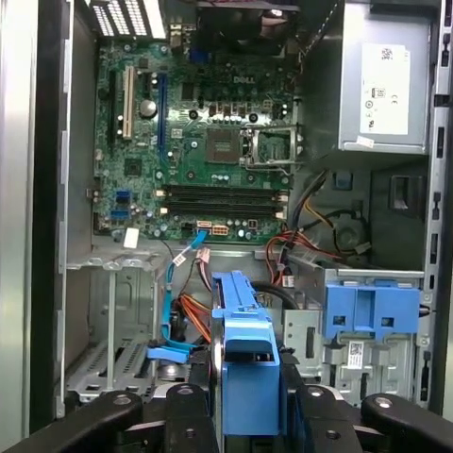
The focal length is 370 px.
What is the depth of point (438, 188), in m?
0.320
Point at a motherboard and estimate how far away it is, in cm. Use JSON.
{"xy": [197, 132], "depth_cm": 46.1}
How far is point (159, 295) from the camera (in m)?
0.362
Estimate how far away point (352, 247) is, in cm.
47.3
